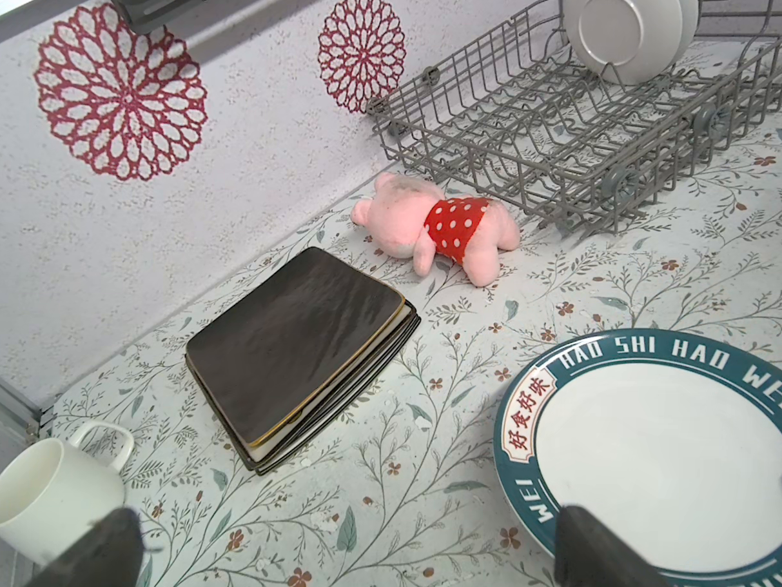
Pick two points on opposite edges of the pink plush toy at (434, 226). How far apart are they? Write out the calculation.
True size ≈ 9.0 cm
Opposite edges: (421, 276), (443, 198)
Size in pixels = √((443 − 421)² + (276 − 198)²) = 81 px
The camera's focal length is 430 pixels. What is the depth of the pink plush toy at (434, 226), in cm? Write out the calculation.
Depth = focal length × true size ÷ size in pixels = 430 × 9.0 ÷ 81 = 47.8 cm
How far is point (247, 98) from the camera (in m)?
0.667
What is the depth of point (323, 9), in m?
0.673
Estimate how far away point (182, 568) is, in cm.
38.3
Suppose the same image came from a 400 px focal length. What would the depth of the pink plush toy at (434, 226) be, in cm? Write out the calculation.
Depth = focal length × true size ÷ size in pixels = 400 × 9.0 ÷ 81 = 44.4 cm
